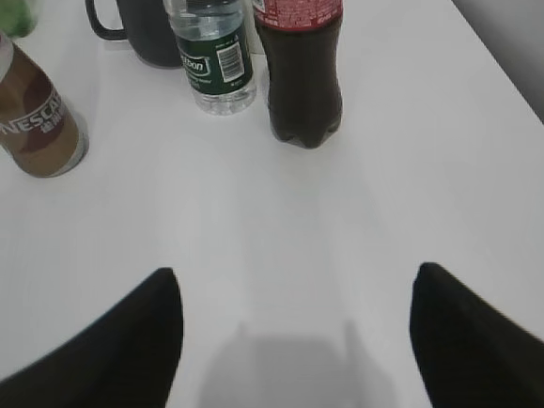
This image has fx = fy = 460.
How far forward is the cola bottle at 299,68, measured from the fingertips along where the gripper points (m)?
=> 0.213 meters.
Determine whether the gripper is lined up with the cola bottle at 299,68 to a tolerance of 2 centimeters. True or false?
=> False.
